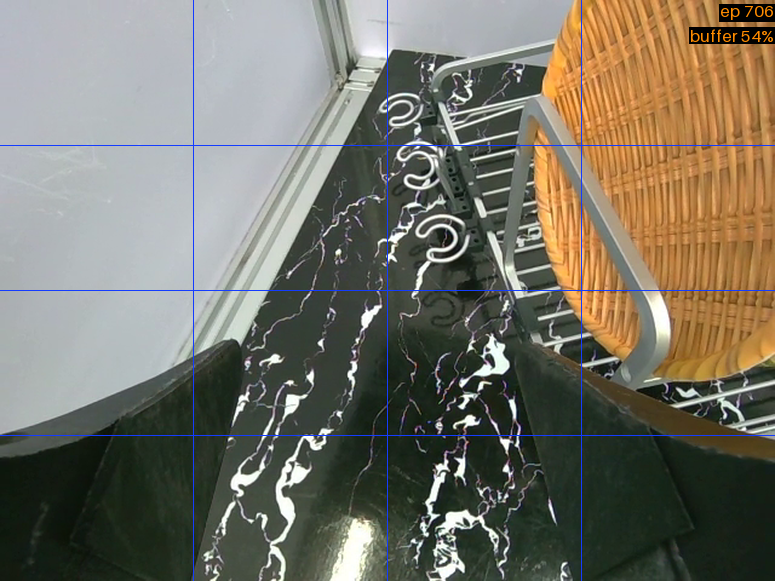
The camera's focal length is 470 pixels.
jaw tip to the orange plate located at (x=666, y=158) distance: 0.144 metres
